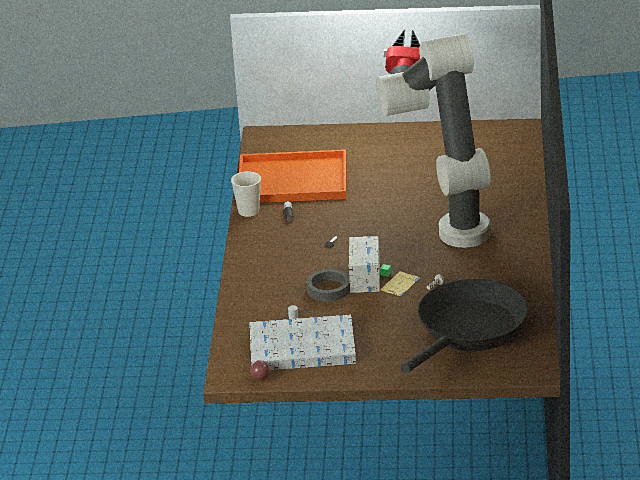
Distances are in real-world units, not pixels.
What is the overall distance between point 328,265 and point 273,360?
16.51 inches

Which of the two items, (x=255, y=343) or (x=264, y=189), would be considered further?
(x=264, y=189)

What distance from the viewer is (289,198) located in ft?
18.084

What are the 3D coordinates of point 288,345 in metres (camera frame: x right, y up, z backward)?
(-0.068, -0.227, -4.960)

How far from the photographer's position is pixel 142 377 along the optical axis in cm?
633.7

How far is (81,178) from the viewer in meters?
7.279

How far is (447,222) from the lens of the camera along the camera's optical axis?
5329mm

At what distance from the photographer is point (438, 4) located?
7.483 meters

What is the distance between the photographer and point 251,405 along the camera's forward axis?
20.334 feet

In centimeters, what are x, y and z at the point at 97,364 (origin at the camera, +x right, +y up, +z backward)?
(-61.9, -34.6, -640.2)

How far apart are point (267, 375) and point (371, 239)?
49.6 centimetres

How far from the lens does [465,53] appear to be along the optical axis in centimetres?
516.7

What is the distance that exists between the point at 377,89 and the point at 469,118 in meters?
0.223

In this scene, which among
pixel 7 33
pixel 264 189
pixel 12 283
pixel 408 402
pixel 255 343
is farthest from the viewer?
pixel 7 33

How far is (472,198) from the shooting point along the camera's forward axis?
17.251ft

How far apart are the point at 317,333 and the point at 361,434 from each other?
111.7cm

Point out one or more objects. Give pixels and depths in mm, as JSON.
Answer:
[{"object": "box", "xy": [364, 264], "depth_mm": 5128}, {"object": "card", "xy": [400, 283], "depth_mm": 5184}]

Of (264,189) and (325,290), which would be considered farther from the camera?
(264,189)
